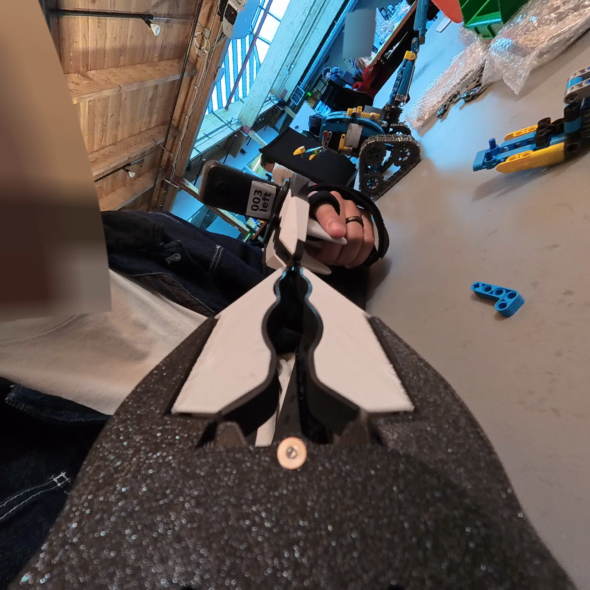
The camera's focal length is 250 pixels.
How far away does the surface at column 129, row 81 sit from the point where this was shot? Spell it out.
three hundred thirty-seven centimetres

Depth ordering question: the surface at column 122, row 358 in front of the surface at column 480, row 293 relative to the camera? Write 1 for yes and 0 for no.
0

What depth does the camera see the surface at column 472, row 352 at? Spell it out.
sixteen centimetres

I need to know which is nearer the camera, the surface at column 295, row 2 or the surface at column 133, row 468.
the surface at column 133, row 468

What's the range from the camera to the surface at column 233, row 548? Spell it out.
four centimetres

